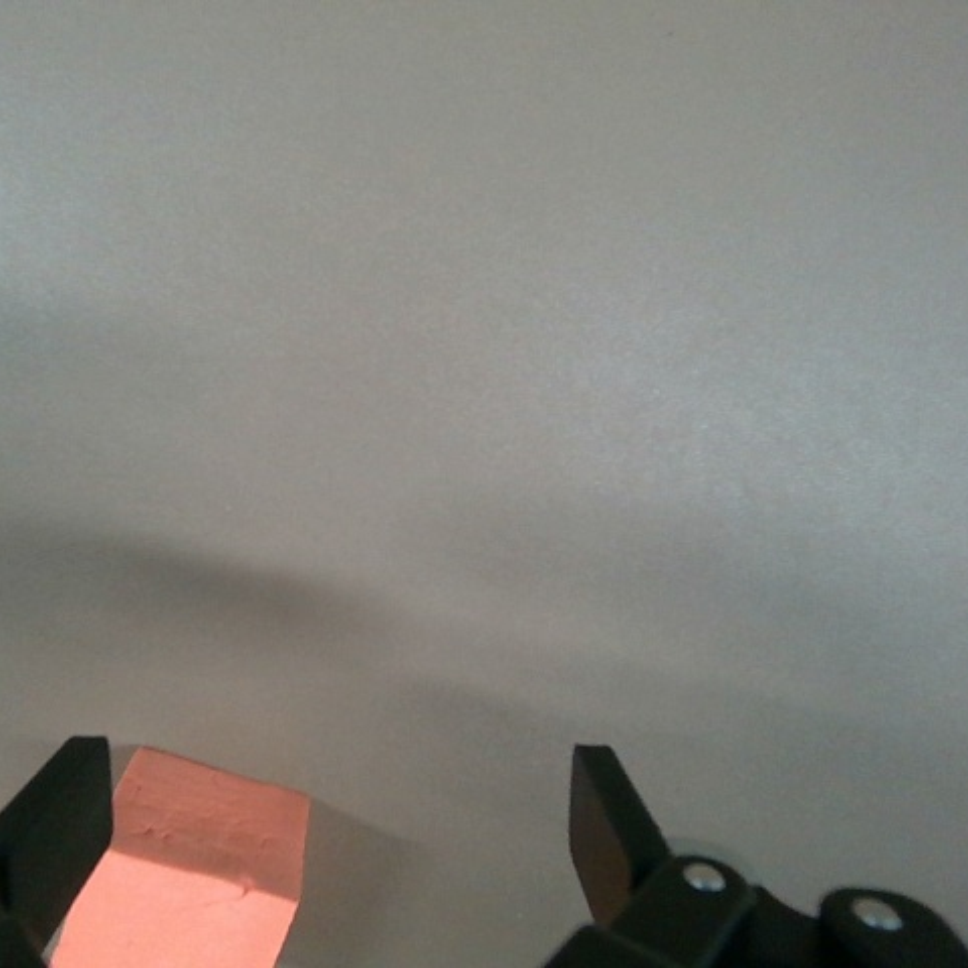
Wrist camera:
1. So if I just push forward from here, do I pass within 4.5 cm of the orange block located at (196, 874)? Return a boolean.
false
